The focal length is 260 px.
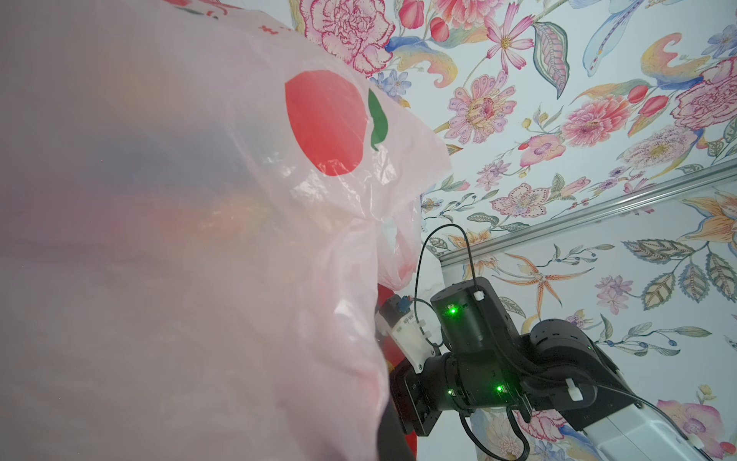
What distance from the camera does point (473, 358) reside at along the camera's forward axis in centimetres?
28.1

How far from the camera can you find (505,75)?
48.4 cm

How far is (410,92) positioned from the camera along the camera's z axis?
1.658 ft

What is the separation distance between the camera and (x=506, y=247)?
88.2 centimetres

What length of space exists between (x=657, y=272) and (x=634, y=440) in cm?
65.8

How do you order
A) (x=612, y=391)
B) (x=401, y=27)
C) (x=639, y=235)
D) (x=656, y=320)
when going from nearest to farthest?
(x=612, y=391)
(x=401, y=27)
(x=656, y=320)
(x=639, y=235)

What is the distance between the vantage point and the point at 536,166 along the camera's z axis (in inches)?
25.80

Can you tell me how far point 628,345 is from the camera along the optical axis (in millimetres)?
621

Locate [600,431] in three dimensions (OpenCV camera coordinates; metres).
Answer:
(0.211, 0.173, 0.230)

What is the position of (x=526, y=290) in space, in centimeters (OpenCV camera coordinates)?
(50.0, 19.0, 79.6)

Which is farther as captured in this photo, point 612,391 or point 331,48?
point 331,48

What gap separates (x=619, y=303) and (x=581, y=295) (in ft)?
0.247

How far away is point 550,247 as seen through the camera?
0.810m

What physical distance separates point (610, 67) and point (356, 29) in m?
0.468

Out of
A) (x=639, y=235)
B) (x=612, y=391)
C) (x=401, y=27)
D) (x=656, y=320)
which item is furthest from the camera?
(x=639, y=235)

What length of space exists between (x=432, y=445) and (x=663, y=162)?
82.9 centimetres

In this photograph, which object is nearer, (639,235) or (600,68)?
(600,68)

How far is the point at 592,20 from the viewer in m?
0.416

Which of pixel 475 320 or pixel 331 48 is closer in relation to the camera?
pixel 475 320

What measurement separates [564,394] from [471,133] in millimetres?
490

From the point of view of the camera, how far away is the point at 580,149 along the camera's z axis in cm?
61.4

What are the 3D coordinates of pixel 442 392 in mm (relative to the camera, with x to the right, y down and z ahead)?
(92, 186, 306)

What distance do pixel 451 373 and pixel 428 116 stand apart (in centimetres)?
45.2
